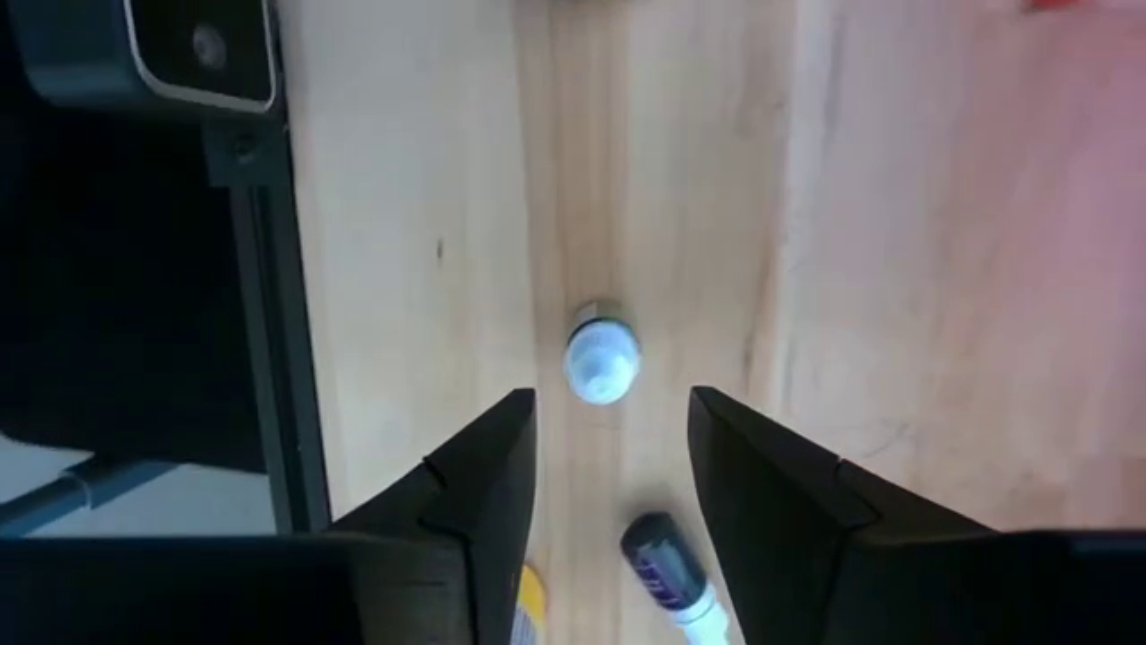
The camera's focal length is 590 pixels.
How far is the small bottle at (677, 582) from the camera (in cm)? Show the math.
Physical size ≈ 1.7 cm
Opposite edges: (653, 597), (701, 569)
Size in the image = √((701 - 653)² + (597 - 569)²) = 56 px
Distance = focal length × physical size / size in the image = 590 × 1.7 / 56 = 17.9 cm
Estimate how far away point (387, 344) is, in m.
0.180
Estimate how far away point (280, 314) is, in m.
0.180
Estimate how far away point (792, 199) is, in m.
0.162
